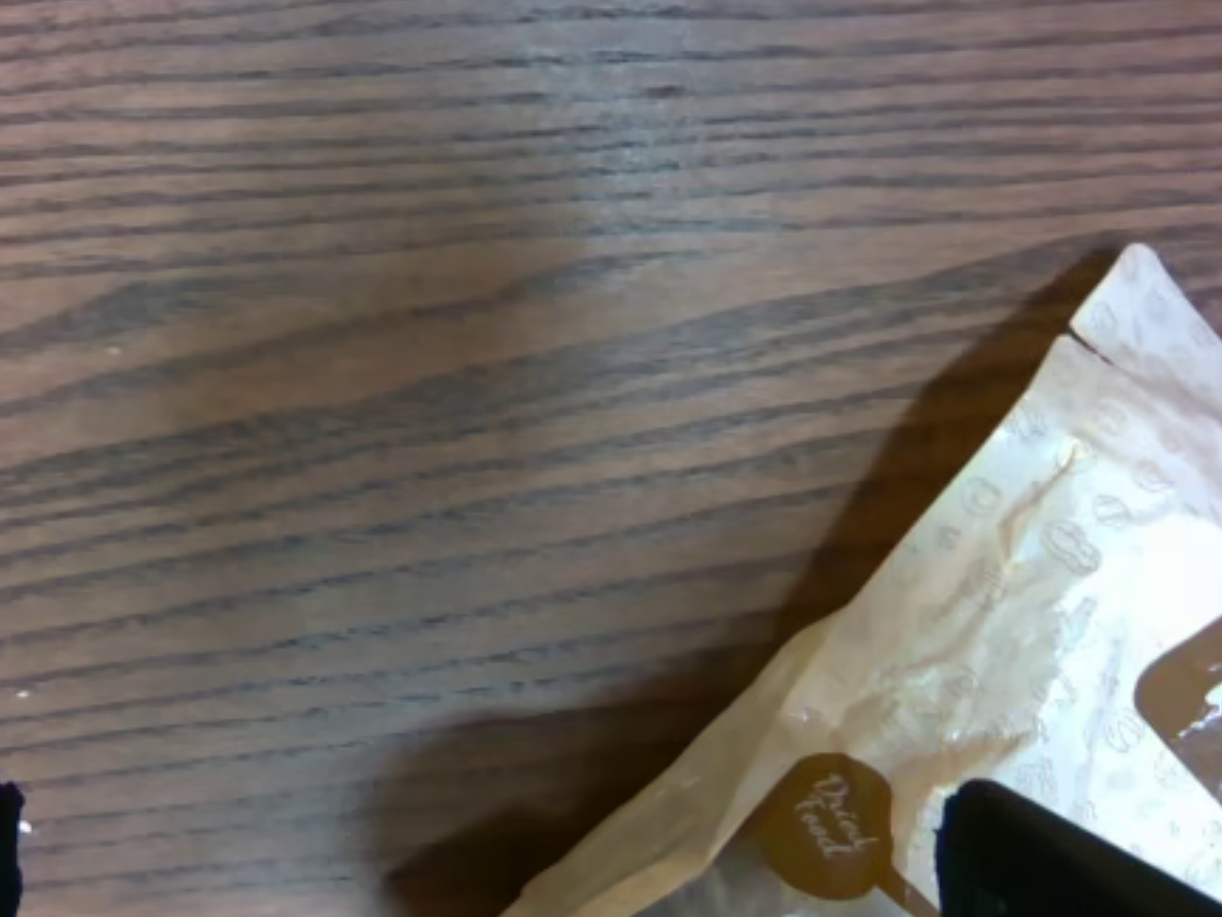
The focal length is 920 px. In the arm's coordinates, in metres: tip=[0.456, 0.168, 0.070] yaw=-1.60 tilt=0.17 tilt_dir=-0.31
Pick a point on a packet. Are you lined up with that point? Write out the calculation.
Packet: pixel (1115, 646)
Where the gripper would land: (483, 576)
Error right in the image: about 0.094 m
Error up in the image: about 0.001 m
Image right, in the arm's axes = (cos(yaw), sin(yaw)) = (cos(-1.60), sin(-1.60)) = (-0.029, -1.000)
Image up, in the arm's axes = (-sin(yaw), cos(yaw)) = (1.000, -0.029)
Move = error right * image right + error up * image up = 0.094 * (-0.029, -1.000) + 0.001 * (1.000, -0.029) = (-0.002, -0.094) m
Goal = tip + move = (0.456, 0.168) + (-0.002, -0.094) = (0.454, 0.074) m
Length of the move = sqrt((-0.002)^2 + (-0.094)^2) = 0.094 m
Lined up (within 0.02 m)? 0.094 >= 0.02, so no
